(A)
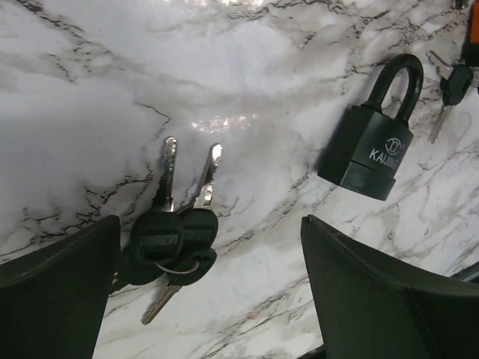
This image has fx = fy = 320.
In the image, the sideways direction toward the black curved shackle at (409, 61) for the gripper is right.
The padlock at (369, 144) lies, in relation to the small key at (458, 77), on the left side of it in the image.
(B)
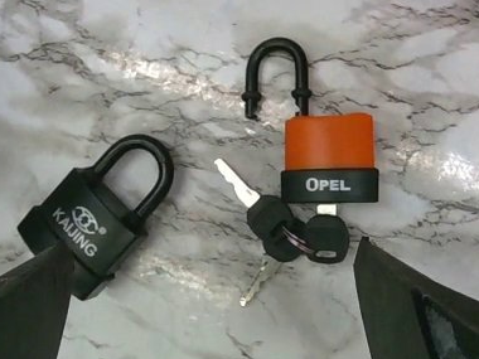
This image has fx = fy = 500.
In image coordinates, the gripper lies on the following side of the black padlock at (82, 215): right.
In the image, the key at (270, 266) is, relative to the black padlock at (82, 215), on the right.
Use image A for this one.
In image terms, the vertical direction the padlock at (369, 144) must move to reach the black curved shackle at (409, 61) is up.
